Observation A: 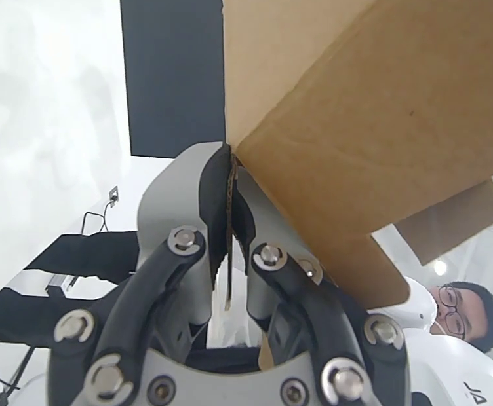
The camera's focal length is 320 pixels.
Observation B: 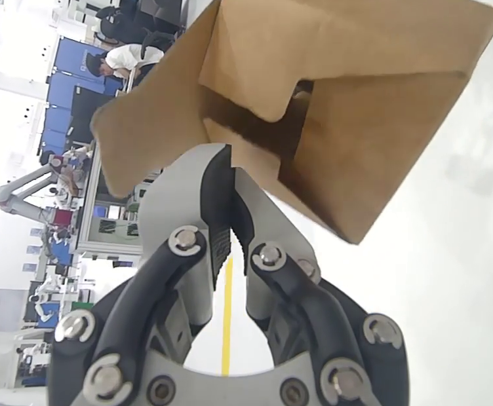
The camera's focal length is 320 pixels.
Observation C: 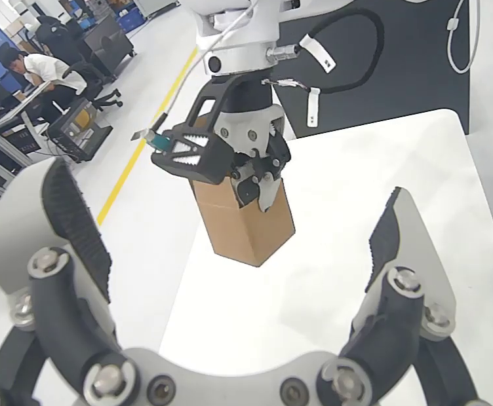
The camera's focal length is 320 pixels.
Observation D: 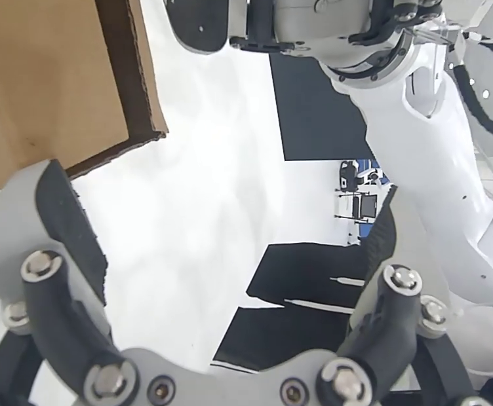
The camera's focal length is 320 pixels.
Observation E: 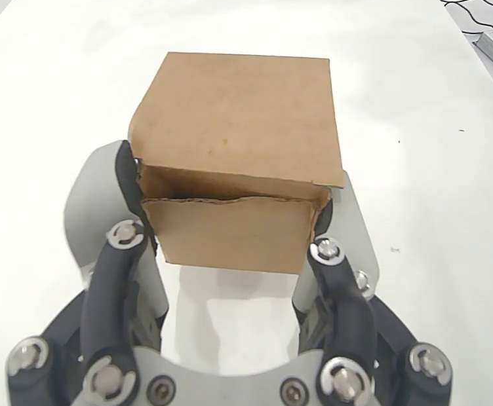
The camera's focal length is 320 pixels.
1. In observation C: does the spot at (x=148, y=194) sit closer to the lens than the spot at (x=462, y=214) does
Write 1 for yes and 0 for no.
0
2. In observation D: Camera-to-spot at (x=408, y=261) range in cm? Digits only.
8.9
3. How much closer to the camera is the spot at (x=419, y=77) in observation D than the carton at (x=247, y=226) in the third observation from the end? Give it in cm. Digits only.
9.9
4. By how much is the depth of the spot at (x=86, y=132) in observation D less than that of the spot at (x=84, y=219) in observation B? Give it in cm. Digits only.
277.3
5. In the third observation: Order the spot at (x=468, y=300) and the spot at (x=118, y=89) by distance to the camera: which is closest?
spot at (x=468, y=300)
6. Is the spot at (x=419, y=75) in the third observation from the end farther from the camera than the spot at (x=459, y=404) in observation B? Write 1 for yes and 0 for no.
1
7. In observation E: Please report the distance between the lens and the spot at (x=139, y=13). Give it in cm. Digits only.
37.6
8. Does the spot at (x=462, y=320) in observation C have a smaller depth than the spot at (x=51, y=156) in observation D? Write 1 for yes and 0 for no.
0
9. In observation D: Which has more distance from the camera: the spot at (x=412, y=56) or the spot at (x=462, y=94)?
spot at (x=412, y=56)
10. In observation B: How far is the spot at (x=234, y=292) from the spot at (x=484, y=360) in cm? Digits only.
184.6
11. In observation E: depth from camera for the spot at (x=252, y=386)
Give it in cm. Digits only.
6.2
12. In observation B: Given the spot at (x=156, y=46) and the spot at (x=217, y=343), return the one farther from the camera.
spot at (x=156, y=46)
